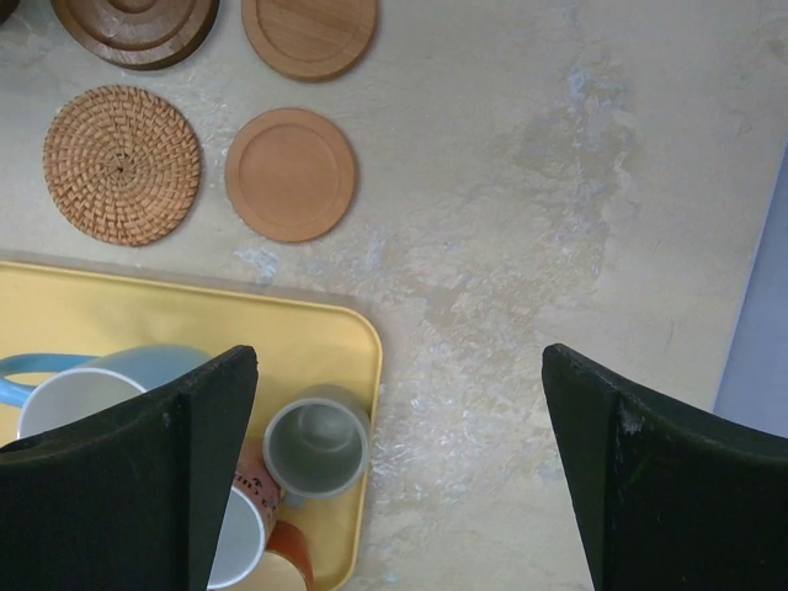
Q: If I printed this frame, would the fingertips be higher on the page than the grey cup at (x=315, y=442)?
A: yes
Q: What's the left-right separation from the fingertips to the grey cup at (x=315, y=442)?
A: 6.1 cm to the left
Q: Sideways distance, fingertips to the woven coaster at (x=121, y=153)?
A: 19.2 cm to the left
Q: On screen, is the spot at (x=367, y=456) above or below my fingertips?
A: below
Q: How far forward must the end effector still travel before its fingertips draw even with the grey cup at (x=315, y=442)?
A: 5.8 cm
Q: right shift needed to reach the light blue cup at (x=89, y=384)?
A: no
